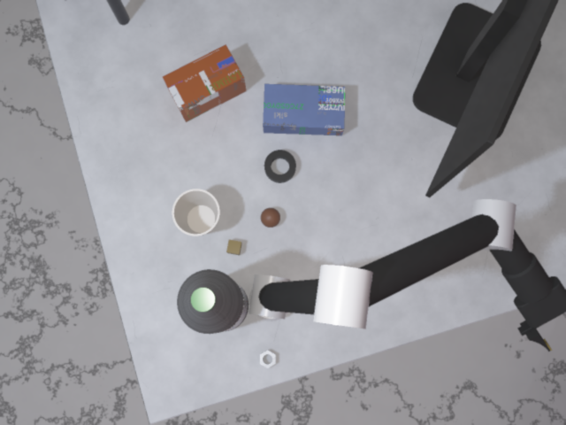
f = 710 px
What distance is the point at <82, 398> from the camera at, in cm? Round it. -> 195cm
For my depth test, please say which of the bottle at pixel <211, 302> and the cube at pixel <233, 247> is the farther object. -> the cube
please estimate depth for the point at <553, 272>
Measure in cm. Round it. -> 122cm
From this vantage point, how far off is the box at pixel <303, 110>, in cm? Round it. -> 121cm
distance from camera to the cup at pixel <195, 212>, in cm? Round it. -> 122cm
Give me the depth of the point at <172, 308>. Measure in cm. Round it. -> 120cm
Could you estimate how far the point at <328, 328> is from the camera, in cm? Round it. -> 120cm
